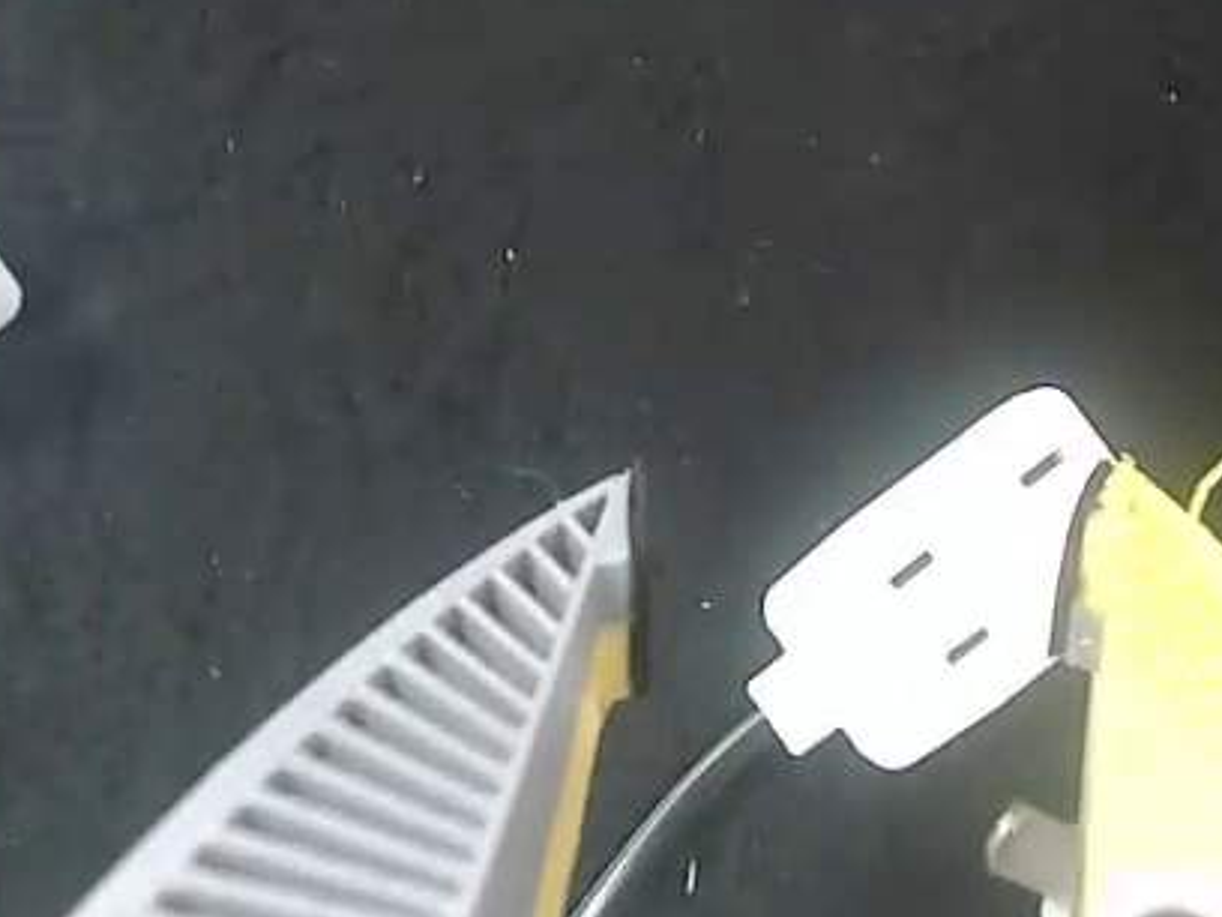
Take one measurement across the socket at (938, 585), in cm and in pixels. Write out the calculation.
Actual span ≈ 3.1 cm
Edges: (874, 501), (1018, 690)
Span in pixels = √((1018 − 874)² + (690 − 501)²) = 238 px
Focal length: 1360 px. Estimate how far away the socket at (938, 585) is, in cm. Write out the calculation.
Depth = focal length × actual span ÷ span in pixels = 1360 × 3.1 ÷ 238 = 17.7 cm
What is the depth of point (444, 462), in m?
0.192
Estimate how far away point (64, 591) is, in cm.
18.2
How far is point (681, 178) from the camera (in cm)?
20.5
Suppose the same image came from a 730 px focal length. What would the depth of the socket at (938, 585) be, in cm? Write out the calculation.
Depth = focal length × actual span ÷ span in pixels = 730 × 3.1 ÷ 238 = 9.5 cm
